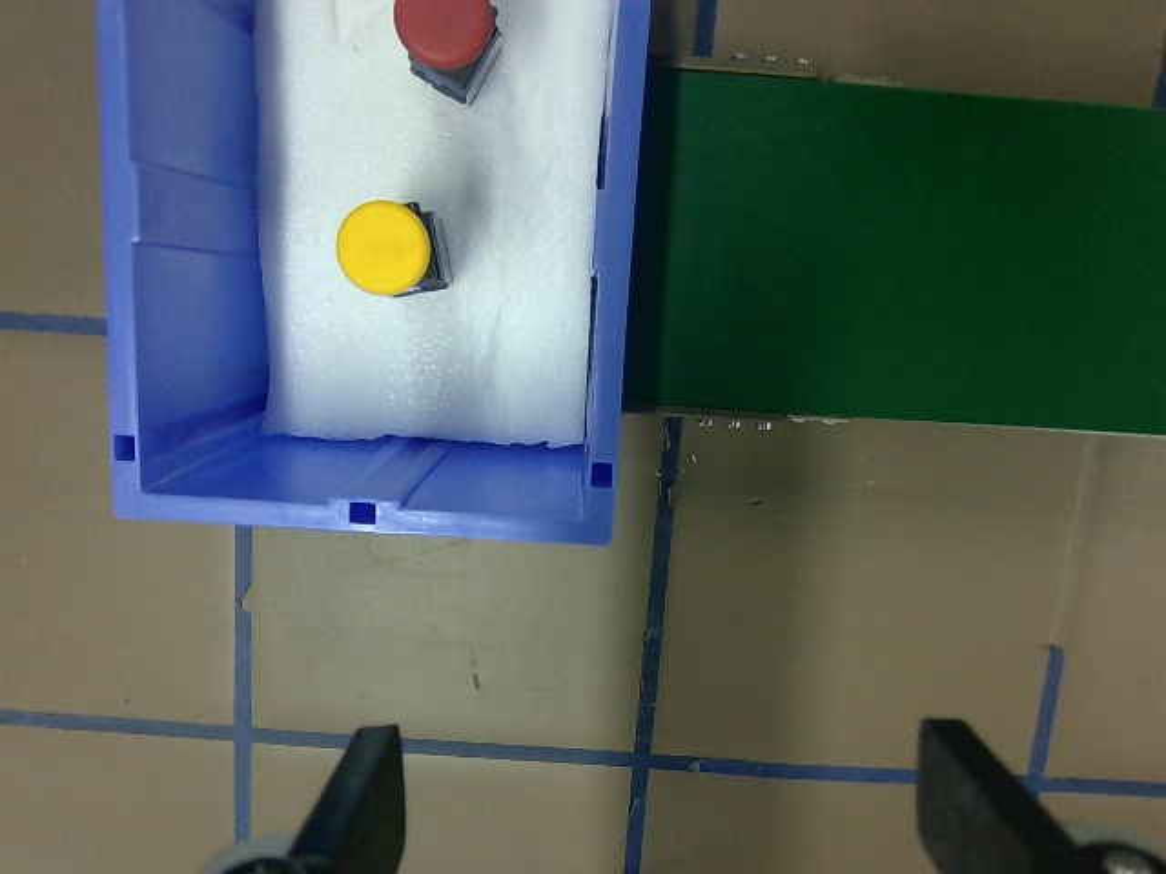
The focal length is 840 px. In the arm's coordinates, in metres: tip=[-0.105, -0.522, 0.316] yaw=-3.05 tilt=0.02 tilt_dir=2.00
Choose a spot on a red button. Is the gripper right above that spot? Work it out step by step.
Red button: at (443, 35)
Going straight down, the gripper lands at: (619, 524)
Offset right in the image ≈ -0.066 m
Offset up in the image ≈ 0.193 m
Image right, in the arm's axes = (cos(yaw), sin(yaw)) = (cos(-3.05), sin(-3.05)) = (-0.996, -0.091)
Image up, in the arm's axes = (-sin(yaw), cos(yaw)) = (0.091, -0.996)
Move = offset right * image right + offset up * image up = -0.066 * (-0.996, -0.091) + 0.193 * (0.091, -0.996) = (0.083, -0.186) m
Target = tip + move = (-0.105, -0.522) + (0.083, -0.186) = (-0.022, -0.708) m
Distance to move = sqrt(0.083^2 + (-0.186)^2) = 0.204 m
Lined up (within 0.02 m)? 0.204 >= 0.02, so no
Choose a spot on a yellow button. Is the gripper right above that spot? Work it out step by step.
Yellow button: at (383, 241)
Going straight down, the gripper lands at: (619, 524)
Offset right in the image ≈ -0.094 m
Offset up in the image ≈ 0.114 m
Image right, in the arm's axes = (cos(yaw), sin(yaw)) = (cos(-3.05), sin(-3.05)) = (-0.996, -0.091)
Image up, in the arm's axes = (-sin(yaw), cos(yaw)) = (0.091, -0.996)
Move = offset right * image right + offset up * image up = -0.094 * (-0.996, -0.091) + 0.114 * (0.091, -0.996) = (0.104, -0.105) m
Target = tip + move = (-0.105, -0.522) + (0.104, -0.105) = (-0.001, -0.627) m
Distance to move = sqrt(0.104^2 + (-0.105)^2) = 0.148 m
Lined up (within 0.02 m)? 0.148 >= 0.02, so no
